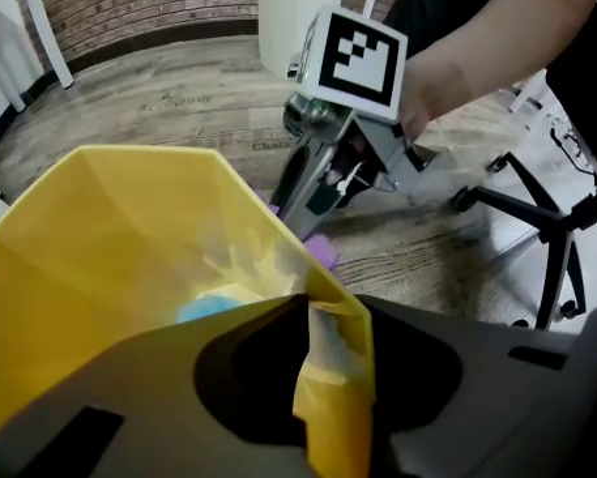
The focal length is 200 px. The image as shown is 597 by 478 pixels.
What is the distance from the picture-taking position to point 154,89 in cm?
51.6

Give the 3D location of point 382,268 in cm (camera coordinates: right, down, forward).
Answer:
(16.3, 6.2, 37.3)

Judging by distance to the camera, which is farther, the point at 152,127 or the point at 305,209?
the point at 152,127

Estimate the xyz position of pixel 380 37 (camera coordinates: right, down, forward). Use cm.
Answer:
(5.0, -12.7, 7.8)

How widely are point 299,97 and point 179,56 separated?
102.7cm

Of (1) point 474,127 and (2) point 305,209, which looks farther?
(1) point 474,127

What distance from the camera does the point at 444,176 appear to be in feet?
1.55

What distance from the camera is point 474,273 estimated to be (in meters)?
0.38

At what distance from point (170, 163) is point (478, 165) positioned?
876 millimetres

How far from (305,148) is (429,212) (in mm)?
409

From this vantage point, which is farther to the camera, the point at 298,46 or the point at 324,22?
the point at 298,46

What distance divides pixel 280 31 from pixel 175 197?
2.319ft

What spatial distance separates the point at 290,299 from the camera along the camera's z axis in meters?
0.10

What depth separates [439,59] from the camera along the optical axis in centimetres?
10.1

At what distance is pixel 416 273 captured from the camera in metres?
0.37

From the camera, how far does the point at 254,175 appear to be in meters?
0.42

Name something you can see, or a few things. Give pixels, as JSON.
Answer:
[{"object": "white bin", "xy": [297, 1]}]

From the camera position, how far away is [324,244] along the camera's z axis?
7.94 inches
